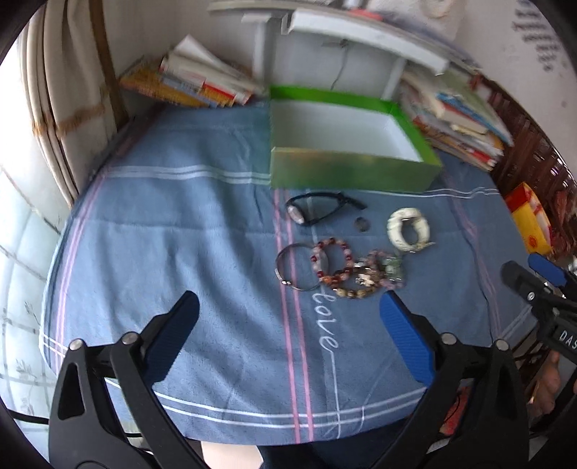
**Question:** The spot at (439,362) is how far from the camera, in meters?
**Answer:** 0.056 m

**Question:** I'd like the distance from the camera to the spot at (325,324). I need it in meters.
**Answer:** 0.224 m

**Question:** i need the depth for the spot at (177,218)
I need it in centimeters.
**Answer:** 27.1 cm

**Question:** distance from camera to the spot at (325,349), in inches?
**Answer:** 8.2 in

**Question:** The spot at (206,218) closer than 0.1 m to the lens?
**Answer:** no

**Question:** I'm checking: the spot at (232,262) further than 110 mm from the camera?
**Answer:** yes

